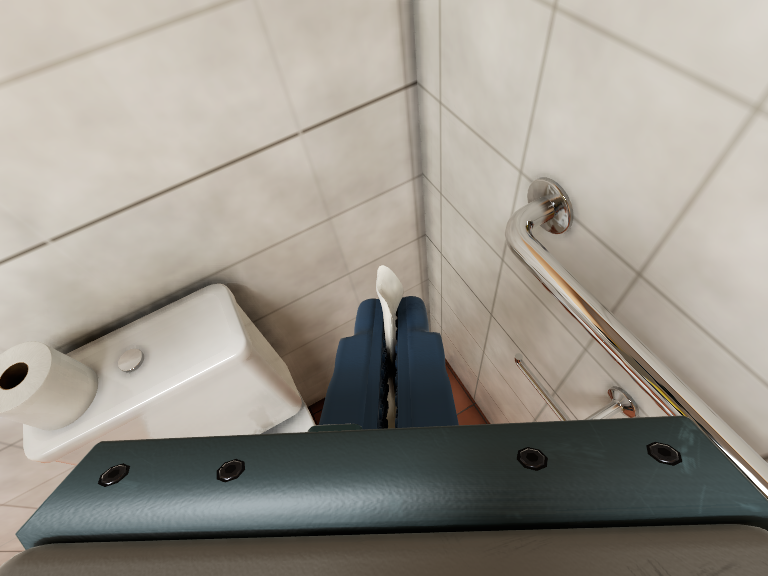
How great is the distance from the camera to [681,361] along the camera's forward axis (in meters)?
0.447

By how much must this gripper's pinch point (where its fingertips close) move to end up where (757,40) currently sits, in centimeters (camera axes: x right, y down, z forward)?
(23.5, -17.1, 9.6)

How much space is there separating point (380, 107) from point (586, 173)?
38.2 cm

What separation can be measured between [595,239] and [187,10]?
0.546 metres

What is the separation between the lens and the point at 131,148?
54.9 centimetres

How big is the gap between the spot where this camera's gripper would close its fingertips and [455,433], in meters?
0.092

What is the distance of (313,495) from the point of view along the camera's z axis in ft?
0.207

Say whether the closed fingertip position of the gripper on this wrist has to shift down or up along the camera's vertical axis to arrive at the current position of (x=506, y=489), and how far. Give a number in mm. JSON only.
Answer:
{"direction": "down", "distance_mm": 18}

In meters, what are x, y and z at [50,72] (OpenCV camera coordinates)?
(-0.372, -0.240, 0.453)

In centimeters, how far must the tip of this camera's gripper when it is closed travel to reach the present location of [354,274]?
84.2

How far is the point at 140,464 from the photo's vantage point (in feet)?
0.236

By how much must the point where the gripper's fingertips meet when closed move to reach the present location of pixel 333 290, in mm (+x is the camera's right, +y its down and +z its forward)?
(-129, -6, 844)

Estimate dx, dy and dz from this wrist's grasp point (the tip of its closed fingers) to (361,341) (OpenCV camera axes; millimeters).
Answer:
(-11, 4, -35)

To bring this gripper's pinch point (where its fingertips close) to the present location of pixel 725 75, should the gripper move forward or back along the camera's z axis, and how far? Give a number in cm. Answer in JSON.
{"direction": "forward", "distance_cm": 12.0}

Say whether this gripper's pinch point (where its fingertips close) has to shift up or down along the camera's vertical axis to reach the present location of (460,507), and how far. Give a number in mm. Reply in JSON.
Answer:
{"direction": "down", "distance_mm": 19}

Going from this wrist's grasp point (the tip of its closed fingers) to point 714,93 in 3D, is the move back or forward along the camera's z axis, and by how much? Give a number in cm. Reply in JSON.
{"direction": "forward", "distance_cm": 13.2}

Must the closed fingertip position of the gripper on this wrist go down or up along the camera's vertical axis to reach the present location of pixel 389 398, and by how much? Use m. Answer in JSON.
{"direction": "down", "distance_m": 0.028}

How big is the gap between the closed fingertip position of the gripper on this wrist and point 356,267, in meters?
0.826

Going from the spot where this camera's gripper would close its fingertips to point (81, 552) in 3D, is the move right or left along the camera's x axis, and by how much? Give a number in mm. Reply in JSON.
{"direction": "left", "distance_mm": 46}

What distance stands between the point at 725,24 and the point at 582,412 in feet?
1.987
